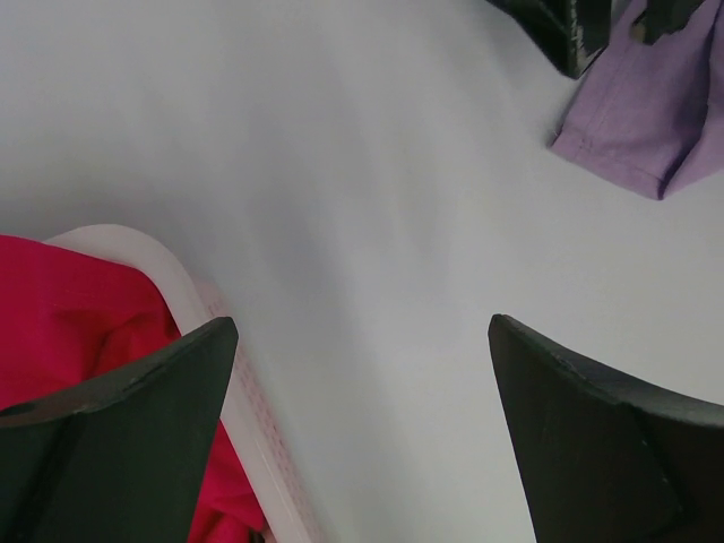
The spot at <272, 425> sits 26.0 centimetres from the camera.
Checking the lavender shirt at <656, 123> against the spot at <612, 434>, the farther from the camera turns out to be the lavender shirt at <656, 123>.
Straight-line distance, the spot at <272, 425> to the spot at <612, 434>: 21.7 centimetres.
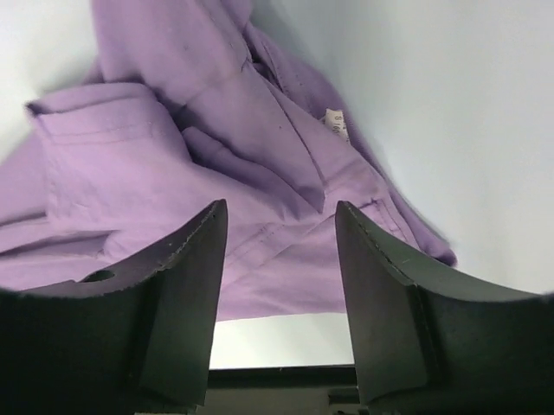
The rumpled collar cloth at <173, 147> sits 19.2 centimetres from the camera.
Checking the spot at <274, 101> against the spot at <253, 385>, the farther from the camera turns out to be the spot at <253, 385>.
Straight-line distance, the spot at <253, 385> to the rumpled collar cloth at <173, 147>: 22.8 centimetres.
